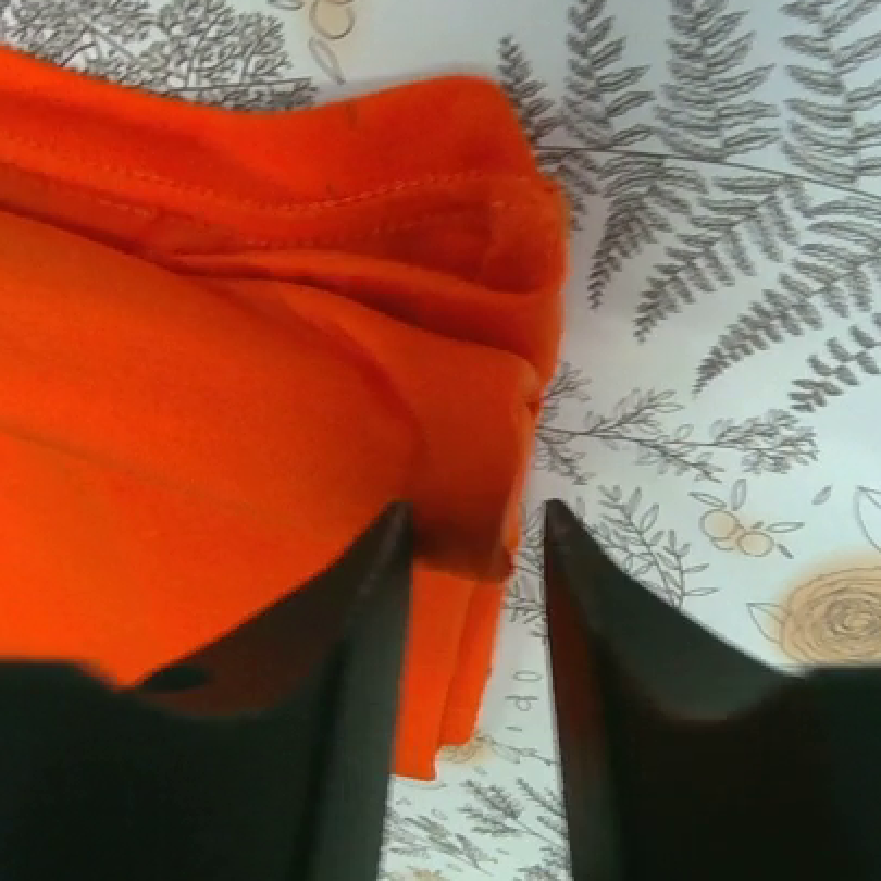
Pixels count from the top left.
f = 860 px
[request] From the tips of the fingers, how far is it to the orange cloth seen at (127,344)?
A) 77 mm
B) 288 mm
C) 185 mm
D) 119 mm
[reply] A
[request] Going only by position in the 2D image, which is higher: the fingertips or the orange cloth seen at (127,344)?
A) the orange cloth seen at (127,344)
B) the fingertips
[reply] A
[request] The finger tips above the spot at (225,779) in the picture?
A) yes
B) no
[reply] A
